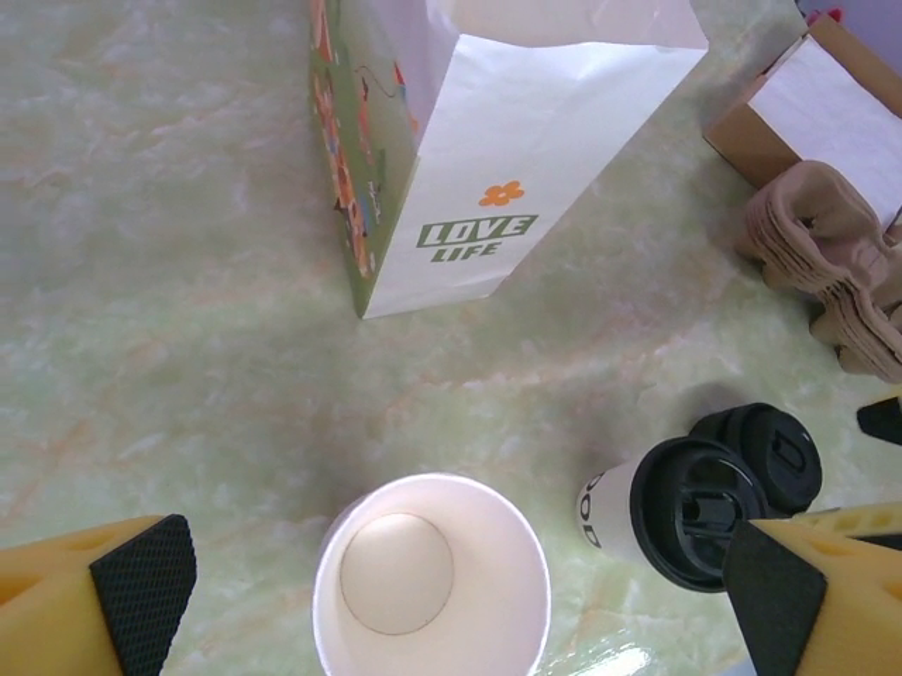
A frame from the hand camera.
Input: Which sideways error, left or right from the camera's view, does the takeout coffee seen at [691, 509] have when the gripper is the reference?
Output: Right.
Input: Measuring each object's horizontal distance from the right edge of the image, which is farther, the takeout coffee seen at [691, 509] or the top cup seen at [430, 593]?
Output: The top cup.
